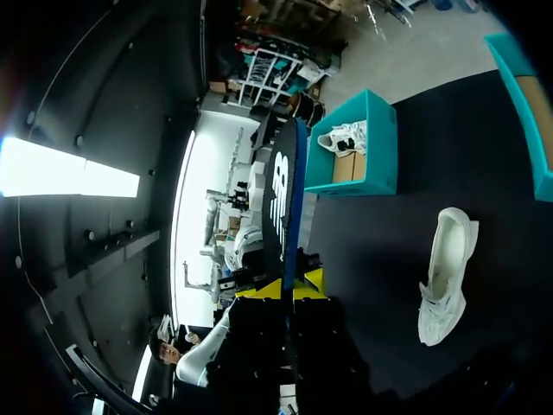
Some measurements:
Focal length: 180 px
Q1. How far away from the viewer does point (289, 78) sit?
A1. Point (289, 78) sits about 3.009m away.

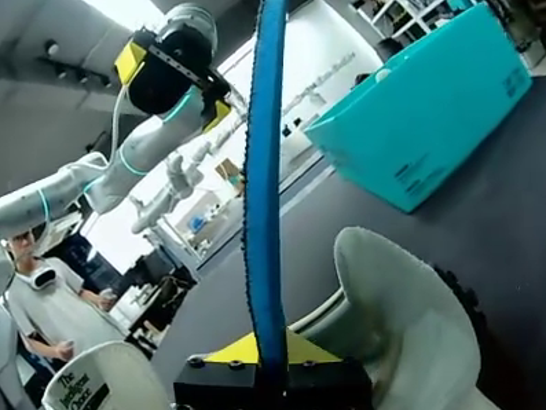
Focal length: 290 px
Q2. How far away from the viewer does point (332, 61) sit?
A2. Point (332, 61) sits about 4.237m away.

